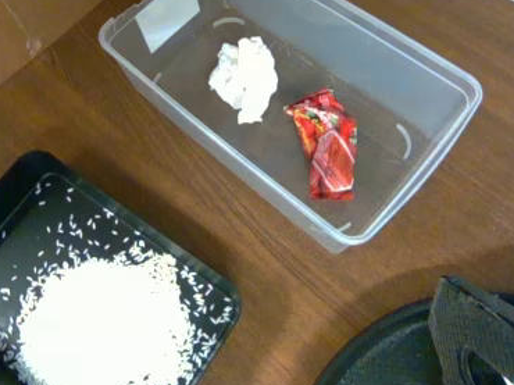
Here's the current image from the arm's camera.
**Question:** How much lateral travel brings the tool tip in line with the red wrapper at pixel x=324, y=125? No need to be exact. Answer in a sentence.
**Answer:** Measured left/right from the fingertips, the red wrapper at pixel x=324, y=125 sits 0.10 m right.

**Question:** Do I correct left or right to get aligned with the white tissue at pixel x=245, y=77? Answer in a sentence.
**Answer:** To grasp the white tissue at pixel x=245, y=77, the jaws have to slide right.

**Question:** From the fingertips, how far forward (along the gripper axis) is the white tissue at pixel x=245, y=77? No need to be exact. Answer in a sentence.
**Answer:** Projected onto the approach axis, the distance from the fingertips to the white tissue at pixel x=245, y=77 comes to 0.39 m.

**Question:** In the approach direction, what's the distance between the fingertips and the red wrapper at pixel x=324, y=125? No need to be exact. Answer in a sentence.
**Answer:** Looking down the gripper's axis, the fingertips are behind the red wrapper at pixel x=324, y=125 by 0.33 m.

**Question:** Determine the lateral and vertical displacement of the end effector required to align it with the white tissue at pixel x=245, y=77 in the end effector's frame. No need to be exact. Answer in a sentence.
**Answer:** The alignment correction needed for the white tissue at pixel x=245, y=77 in the gripper's own frame is 0.03 m right and 0.08 m down.

